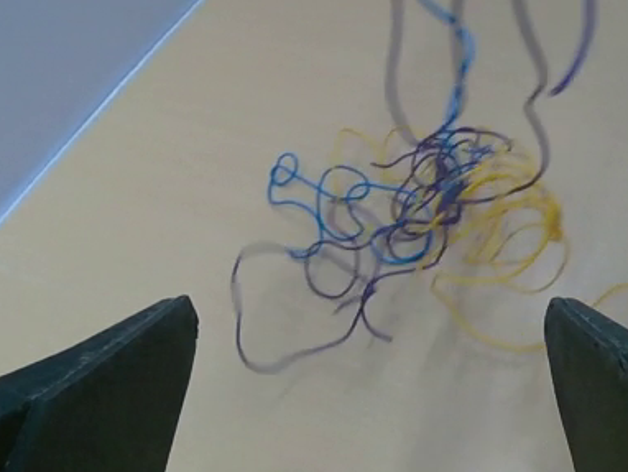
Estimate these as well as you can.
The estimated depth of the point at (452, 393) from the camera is 34.5cm.
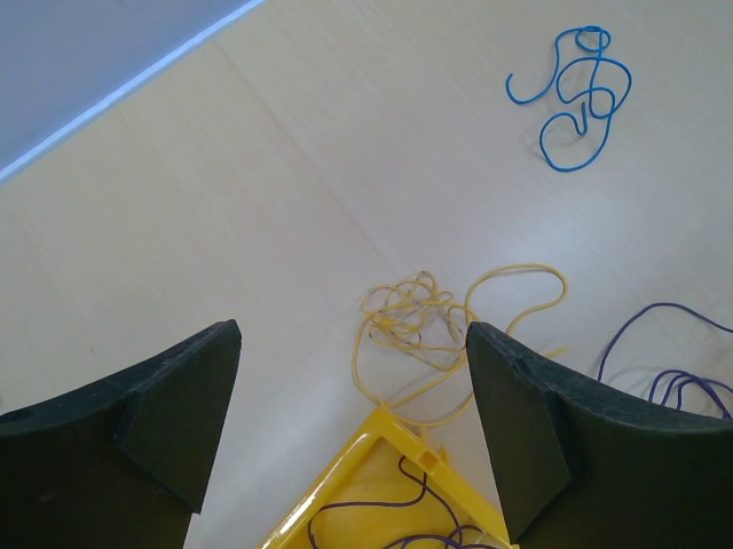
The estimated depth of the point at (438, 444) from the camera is 28.4cm.
